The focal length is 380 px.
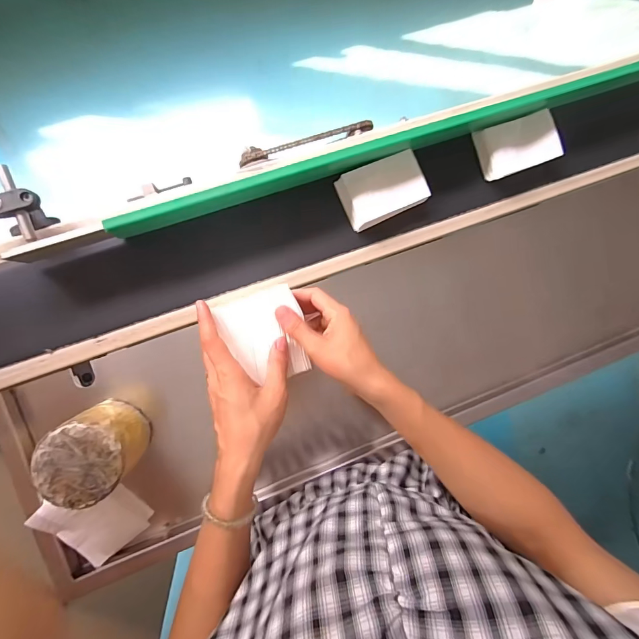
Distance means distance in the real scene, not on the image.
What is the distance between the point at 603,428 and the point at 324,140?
1854 millimetres

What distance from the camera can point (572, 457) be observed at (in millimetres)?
1759

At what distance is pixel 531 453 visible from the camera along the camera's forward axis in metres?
1.60

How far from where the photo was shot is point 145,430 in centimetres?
45.0

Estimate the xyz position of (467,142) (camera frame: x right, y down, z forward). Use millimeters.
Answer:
(209, -253, 526)

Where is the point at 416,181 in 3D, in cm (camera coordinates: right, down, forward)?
(12.8, -18.3, 48.9)

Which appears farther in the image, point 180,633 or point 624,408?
point 624,408

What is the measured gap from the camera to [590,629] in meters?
0.22

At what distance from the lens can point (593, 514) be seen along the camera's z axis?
1.76 metres

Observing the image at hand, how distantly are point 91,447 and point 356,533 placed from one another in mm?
261

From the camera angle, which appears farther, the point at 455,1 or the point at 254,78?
the point at 455,1

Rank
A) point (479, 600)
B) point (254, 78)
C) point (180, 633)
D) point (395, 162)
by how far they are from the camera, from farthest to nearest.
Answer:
point (254, 78) > point (395, 162) > point (180, 633) > point (479, 600)

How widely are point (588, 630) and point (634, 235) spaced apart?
57.5cm

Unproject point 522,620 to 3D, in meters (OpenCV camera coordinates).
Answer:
(0.112, 0.165, 0.216)

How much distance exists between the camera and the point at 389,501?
1.108 feet

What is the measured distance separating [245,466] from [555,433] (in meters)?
1.86

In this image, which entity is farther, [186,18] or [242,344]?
[186,18]

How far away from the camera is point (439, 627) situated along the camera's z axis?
0.744ft

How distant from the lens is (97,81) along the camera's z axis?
1.42 meters

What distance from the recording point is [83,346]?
0.46m

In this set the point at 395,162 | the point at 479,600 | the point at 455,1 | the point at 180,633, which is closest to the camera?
the point at 479,600

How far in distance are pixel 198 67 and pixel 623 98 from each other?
5.062 ft

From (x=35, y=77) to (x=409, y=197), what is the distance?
5.182 ft
